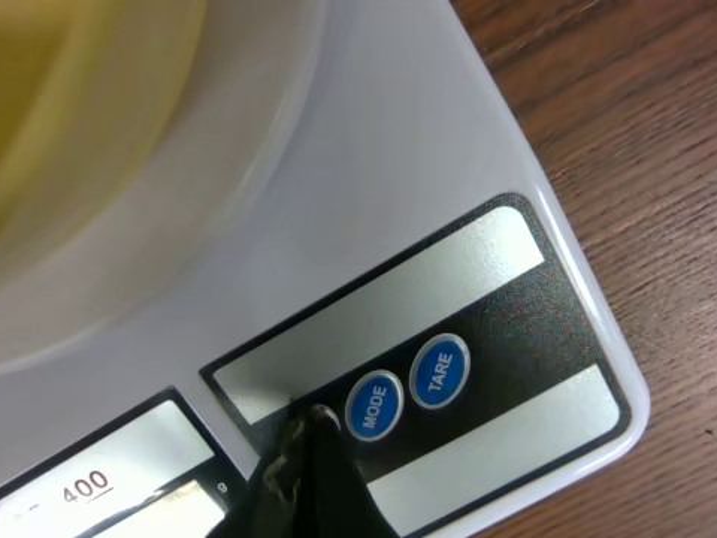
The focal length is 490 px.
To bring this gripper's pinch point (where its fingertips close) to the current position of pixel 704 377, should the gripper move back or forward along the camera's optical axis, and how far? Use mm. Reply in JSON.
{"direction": "forward", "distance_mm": 22}

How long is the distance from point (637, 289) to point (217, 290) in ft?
0.302

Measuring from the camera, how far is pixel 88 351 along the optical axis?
88 mm

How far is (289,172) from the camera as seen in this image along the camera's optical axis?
0.280ft

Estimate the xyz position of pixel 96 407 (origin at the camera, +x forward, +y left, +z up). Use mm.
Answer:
(90, 51, -27)

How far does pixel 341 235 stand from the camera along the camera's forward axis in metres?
0.088

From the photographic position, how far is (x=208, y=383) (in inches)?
3.57

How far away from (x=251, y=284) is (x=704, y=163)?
10.1 centimetres

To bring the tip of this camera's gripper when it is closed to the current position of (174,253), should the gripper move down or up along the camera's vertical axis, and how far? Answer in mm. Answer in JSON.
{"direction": "up", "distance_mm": 37}

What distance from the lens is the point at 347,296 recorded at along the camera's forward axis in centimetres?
9.0

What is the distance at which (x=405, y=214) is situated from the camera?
8.8 centimetres

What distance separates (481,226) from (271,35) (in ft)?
0.158

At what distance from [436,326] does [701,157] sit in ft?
0.236

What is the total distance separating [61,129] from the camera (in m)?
0.078

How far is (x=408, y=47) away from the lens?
0.085 meters

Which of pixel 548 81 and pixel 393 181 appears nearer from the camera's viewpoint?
pixel 393 181

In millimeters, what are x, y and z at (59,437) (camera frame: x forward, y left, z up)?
(90, 59, -33)

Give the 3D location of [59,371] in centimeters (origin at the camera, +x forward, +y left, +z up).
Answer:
(8.8, 5.8, -2.0)

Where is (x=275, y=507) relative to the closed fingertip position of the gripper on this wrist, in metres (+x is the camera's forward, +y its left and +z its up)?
(-0.035, 0.001, 0.004)

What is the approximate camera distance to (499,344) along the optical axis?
0.094 m

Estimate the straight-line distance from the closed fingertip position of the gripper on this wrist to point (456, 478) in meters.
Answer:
0.031

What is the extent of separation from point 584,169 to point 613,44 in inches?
1.06

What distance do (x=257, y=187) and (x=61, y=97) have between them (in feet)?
0.120
